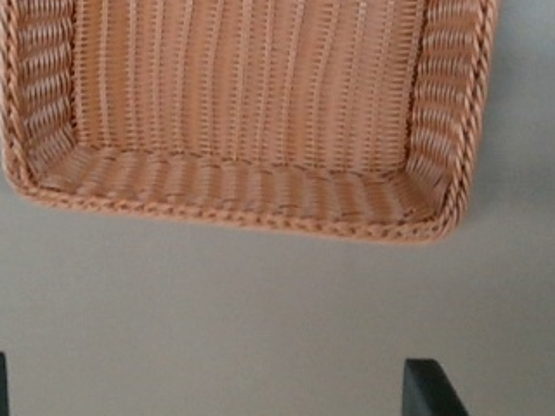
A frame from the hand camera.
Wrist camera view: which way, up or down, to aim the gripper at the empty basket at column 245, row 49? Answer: up
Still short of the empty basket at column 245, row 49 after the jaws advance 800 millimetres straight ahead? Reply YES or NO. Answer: NO
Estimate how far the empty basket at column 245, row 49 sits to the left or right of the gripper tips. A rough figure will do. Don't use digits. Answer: right: seven millimetres
